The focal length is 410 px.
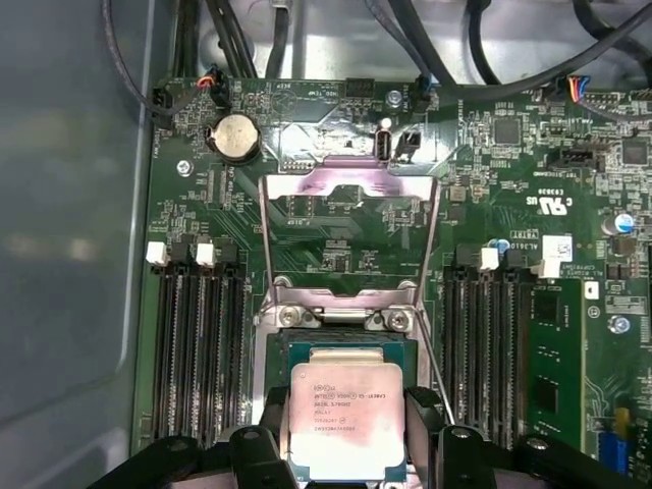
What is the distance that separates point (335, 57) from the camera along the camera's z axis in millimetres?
202

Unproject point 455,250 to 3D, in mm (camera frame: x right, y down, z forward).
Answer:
(54, 0, 164)

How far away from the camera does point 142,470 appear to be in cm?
9.5

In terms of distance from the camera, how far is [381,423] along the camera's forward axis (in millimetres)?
153

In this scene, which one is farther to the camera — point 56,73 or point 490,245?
point 490,245

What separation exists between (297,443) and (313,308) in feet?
0.175

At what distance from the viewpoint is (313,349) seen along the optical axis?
0.158 meters

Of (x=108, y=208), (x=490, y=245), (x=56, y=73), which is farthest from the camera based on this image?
(x=490, y=245)

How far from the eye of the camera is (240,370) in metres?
0.175

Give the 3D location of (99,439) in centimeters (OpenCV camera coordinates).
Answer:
(-8.7, 7.4, 15.6)

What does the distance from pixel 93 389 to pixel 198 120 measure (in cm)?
12.1

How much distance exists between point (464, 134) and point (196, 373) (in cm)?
16.0

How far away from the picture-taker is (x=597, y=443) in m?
0.172

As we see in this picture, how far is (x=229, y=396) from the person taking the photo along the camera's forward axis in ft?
0.572

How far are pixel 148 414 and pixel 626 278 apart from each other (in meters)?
0.217

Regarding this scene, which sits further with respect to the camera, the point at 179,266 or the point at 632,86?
the point at 632,86

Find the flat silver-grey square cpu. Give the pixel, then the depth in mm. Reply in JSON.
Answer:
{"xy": [341, 409], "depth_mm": 154}

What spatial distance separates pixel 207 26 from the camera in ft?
0.675
